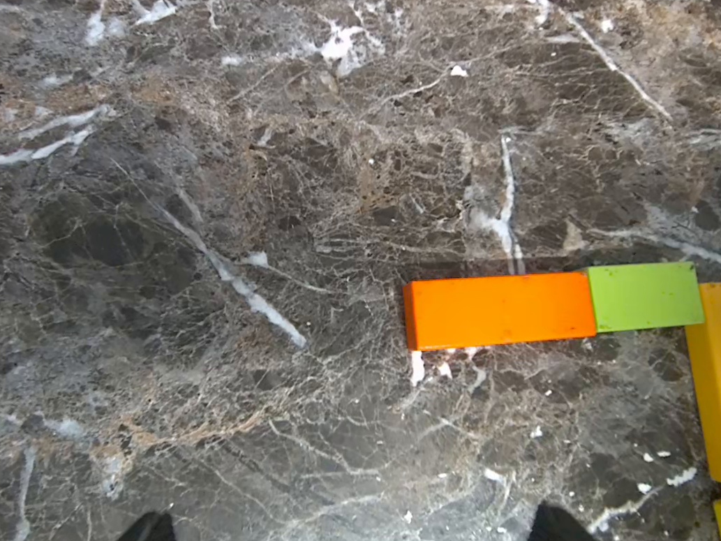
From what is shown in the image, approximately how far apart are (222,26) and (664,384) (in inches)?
10.95

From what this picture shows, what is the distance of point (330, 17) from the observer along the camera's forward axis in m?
0.24

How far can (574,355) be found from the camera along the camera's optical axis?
236 millimetres

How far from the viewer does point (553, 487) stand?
0.731 ft

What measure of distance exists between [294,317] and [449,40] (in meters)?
0.16

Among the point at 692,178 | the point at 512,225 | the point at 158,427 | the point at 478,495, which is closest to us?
the point at 158,427

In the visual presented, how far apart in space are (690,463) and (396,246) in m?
0.18

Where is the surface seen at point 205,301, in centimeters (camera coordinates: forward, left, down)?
(20.5, 6.8, 1.2)

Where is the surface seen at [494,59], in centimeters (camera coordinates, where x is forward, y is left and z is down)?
(25.7, -7.2, -10.8)

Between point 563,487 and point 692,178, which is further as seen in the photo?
point 692,178

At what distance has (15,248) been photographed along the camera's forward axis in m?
0.19

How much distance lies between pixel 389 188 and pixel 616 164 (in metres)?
0.13

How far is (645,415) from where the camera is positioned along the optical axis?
0.24 m

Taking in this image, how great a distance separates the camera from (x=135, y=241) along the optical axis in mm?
203

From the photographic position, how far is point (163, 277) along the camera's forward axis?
0.20 metres

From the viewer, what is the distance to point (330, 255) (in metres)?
0.22

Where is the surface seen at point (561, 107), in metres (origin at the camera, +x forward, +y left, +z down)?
(0.260, -0.110, -0.084)

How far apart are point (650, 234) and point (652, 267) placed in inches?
1.16

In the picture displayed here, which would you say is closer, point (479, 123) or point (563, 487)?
point (563, 487)

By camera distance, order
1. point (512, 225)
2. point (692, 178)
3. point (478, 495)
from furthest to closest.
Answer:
1. point (692, 178)
2. point (512, 225)
3. point (478, 495)

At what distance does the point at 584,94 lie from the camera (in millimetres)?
265

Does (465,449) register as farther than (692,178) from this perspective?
No
